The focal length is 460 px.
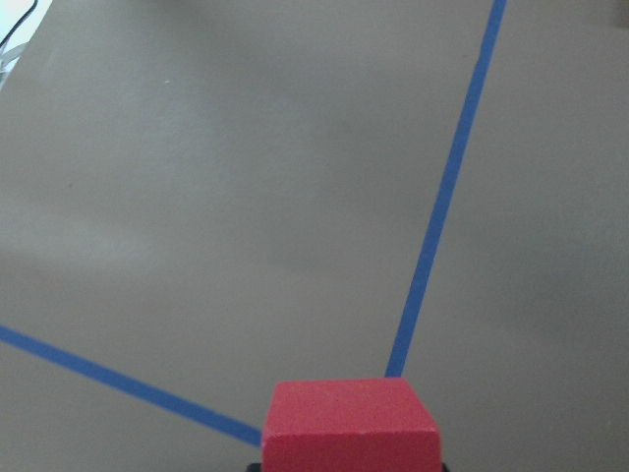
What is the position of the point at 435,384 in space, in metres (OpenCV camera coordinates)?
(0.076, 0.092, 0.286)

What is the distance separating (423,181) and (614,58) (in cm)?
17.2

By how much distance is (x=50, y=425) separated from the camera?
1.017 feet

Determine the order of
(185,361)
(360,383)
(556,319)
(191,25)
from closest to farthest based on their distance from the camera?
(360,383)
(556,319)
(185,361)
(191,25)

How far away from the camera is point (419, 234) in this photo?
0.317 metres

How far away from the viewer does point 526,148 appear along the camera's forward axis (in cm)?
32.5

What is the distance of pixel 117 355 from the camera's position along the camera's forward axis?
320 mm

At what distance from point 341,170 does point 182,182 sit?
4.88 inches

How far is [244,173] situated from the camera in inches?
13.78

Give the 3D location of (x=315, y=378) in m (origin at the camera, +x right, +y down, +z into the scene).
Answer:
(0.001, 0.092, 0.298)

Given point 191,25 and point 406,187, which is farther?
point 191,25

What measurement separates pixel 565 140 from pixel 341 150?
15.9cm

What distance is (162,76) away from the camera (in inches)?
15.27

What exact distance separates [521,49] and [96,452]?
420 mm

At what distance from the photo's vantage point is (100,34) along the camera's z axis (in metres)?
0.412

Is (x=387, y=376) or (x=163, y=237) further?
(x=163, y=237)

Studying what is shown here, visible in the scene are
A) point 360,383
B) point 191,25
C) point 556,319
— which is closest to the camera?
point 360,383

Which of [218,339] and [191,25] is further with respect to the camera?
[191,25]

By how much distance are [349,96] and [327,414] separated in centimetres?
27.6

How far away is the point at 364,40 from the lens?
0.372 metres

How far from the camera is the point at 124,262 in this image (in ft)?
1.118

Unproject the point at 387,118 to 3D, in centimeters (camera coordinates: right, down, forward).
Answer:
(5.6, -9.1, 34.8)

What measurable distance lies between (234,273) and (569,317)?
0.223 meters
